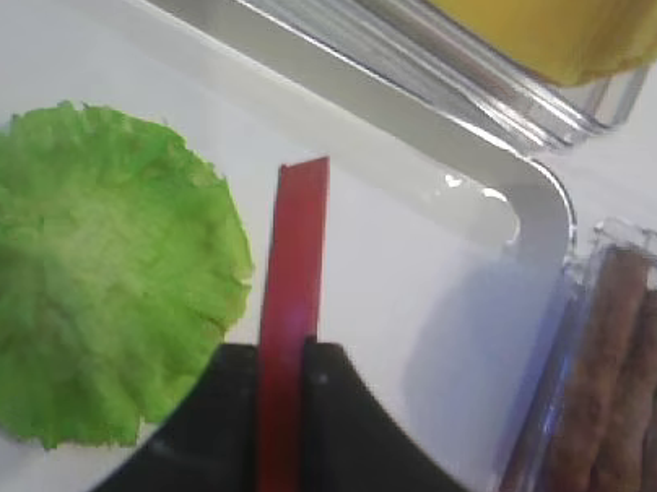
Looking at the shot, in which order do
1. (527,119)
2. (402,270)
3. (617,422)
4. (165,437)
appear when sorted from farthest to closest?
(402,270)
(527,119)
(617,422)
(165,437)

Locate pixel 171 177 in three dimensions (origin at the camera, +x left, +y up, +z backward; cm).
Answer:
(5.7, 2.5, -28.7)

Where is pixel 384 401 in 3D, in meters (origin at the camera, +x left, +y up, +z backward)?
(-0.023, -0.064, -0.326)

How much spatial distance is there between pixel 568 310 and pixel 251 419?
0.742 ft

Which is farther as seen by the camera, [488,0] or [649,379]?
[488,0]

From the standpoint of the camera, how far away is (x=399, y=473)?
0.08 metres

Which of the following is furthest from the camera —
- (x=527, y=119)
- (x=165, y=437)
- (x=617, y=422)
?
(x=527, y=119)

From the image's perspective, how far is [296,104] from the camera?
13.09 inches

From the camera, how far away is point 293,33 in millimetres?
310

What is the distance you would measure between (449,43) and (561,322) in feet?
0.37

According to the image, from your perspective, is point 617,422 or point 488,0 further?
point 488,0

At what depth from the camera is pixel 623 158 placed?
1.251ft

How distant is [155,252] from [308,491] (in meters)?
0.20

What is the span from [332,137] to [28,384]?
15.6cm

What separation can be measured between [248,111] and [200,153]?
0.090 ft

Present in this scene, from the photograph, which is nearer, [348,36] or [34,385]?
[34,385]

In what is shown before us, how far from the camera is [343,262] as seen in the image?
329 mm

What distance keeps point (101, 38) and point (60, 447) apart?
0.16 meters

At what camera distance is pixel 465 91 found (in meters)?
0.31

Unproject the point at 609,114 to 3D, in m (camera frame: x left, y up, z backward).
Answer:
(-0.103, 0.048, -0.299)

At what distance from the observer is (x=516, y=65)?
0.929ft

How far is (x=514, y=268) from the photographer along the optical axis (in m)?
0.35

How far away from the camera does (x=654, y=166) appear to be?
1.267 feet
